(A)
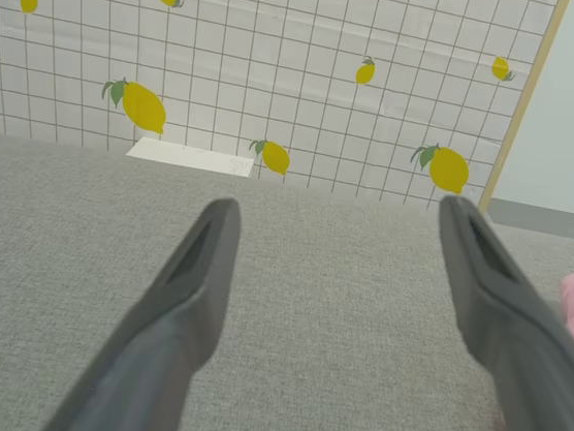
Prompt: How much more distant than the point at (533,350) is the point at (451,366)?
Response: Roughly 22 cm.

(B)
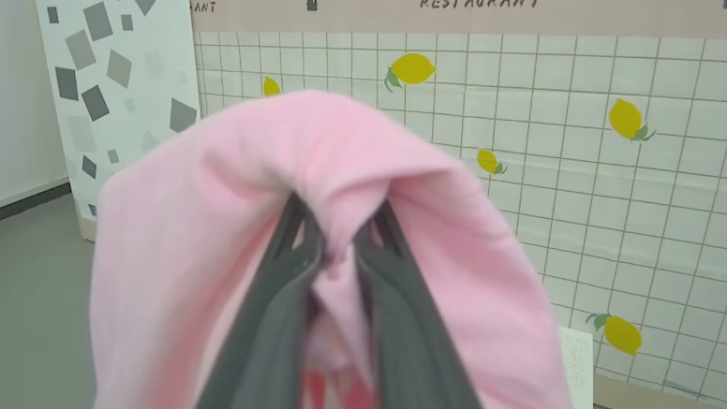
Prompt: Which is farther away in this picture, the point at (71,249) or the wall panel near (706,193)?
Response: The point at (71,249) is further away.

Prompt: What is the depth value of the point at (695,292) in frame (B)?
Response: 71 cm or so.

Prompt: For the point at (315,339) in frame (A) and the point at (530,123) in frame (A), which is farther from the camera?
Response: the point at (530,123) in frame (A)

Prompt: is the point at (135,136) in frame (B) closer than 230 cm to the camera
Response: yes

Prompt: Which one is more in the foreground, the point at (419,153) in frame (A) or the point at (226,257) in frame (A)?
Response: The point at (226,257) in frame (A) is nearer the lens.

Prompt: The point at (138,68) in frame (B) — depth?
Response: 98 cm or so.

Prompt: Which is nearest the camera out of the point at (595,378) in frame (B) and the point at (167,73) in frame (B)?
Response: The point at (595,378) in frame (B) is closest.

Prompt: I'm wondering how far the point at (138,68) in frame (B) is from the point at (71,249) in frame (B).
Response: roughly 69 cm

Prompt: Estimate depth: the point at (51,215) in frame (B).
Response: I'd estimate 156 cm.

